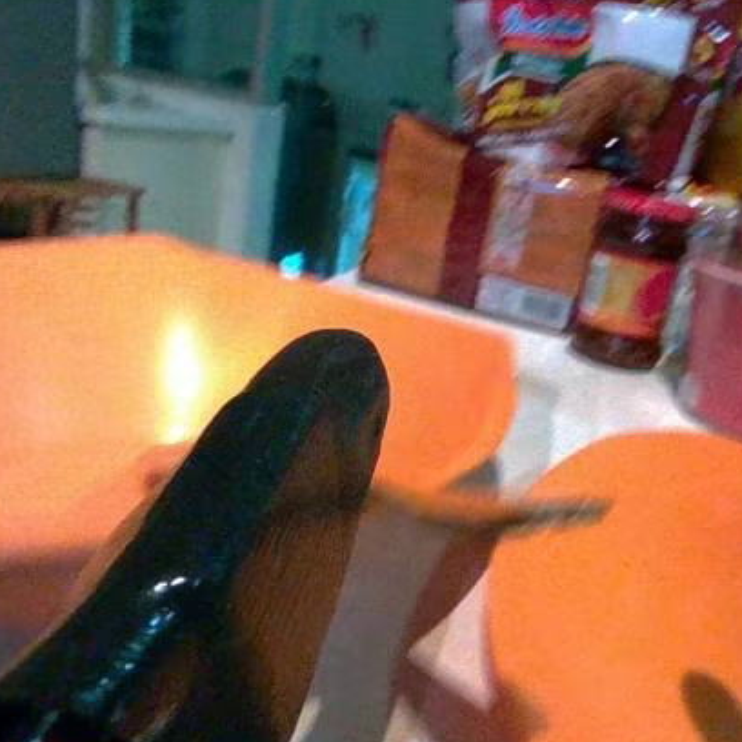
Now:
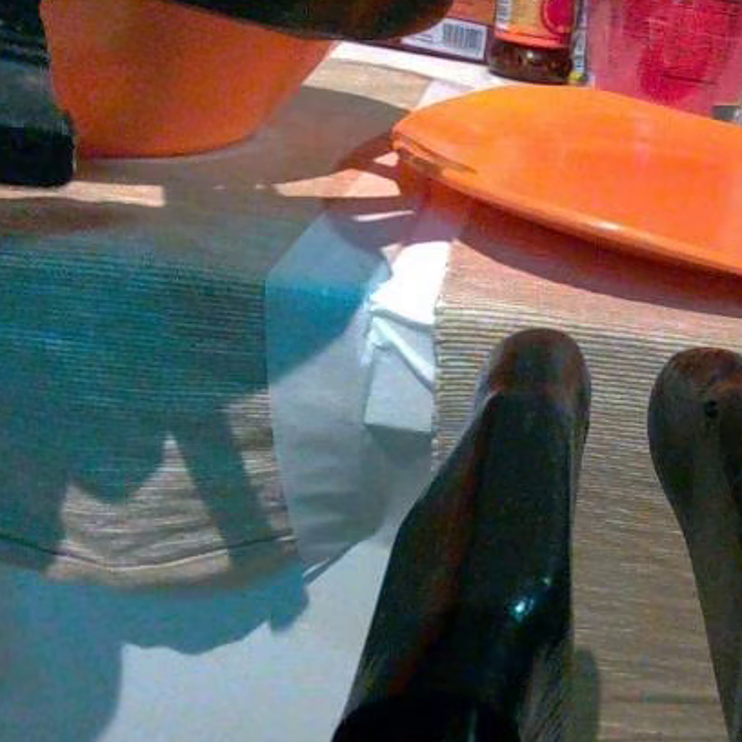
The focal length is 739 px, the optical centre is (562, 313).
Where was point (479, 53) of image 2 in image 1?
[559, 324]
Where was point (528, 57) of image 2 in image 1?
[617, 345]
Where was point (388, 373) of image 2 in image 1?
out of view
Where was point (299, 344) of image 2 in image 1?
out of view
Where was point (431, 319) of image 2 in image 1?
out of view
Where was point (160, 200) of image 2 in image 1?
out of view
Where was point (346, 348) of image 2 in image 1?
out of view
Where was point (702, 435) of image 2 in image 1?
on the gripper
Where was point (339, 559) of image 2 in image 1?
out of view
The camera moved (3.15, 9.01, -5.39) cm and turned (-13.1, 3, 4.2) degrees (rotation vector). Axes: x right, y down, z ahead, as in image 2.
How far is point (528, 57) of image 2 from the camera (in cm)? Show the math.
Match in image 1: (617, 345)
Lens distortion: small
Without the rotation = (617, 345) rotated by (13.1, -3, -4.2) degrees = (575, 172)
Shift in y = 172 - 57 = 115 px
Pixels from centre = 172 - 313 = -141 px
Depth = (focal length · move down - pixels from centre · move ahead) / shift = (739 · 9.01 - (-141) · (-5.39)) / 115 = (6658.39 - 759.99) / 115 = 5898.4 / 115 = 51.3 cm
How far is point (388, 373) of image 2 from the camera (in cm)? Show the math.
Match in image 1: out of view, so can't triangulate
Estimated depth ≈ 17.8 cm
